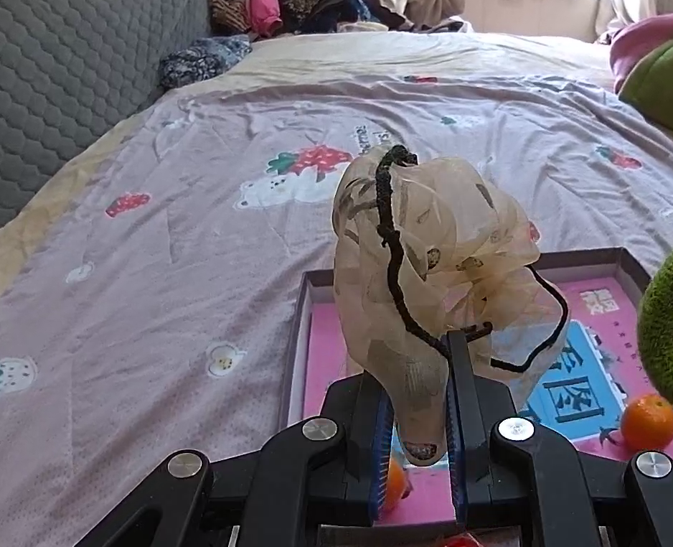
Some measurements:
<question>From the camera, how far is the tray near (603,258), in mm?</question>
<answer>Approx. 360 mm.</answer>
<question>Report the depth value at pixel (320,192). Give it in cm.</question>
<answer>Approx. 53.7 cm.</answer>
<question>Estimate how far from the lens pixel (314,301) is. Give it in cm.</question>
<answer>Approx. 39.0 cm.</answer>
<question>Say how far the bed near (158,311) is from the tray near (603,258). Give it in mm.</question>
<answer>Approx. 421 mm.</answer>
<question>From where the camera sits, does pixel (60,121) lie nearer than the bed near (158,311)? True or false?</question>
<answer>False.</answer>
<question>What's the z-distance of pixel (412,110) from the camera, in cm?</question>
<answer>Approx. 73.0 cm.</answer>
